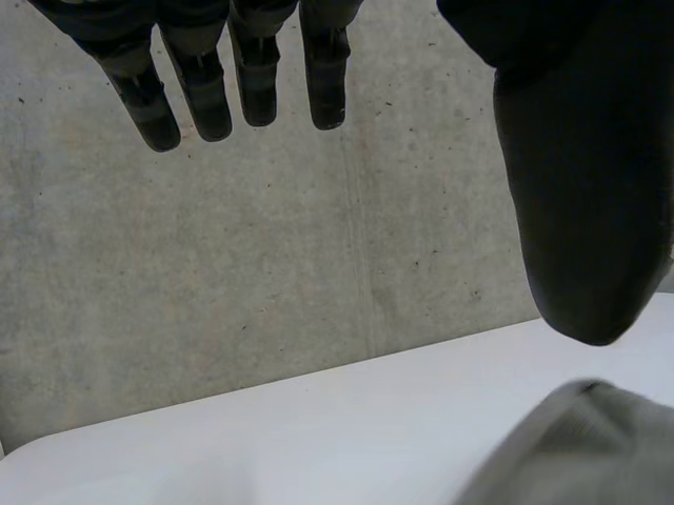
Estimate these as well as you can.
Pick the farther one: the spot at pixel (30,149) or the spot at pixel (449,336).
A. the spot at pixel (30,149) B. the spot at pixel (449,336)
B
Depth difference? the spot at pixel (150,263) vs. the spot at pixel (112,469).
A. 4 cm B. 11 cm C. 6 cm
B
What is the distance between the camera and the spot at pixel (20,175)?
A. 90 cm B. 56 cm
B
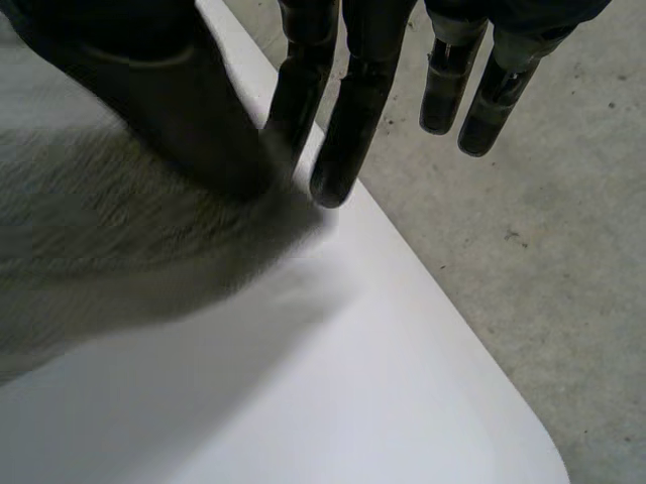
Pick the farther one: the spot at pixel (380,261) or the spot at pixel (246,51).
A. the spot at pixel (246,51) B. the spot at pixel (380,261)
A
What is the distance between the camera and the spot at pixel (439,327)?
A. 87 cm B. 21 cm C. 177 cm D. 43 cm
D
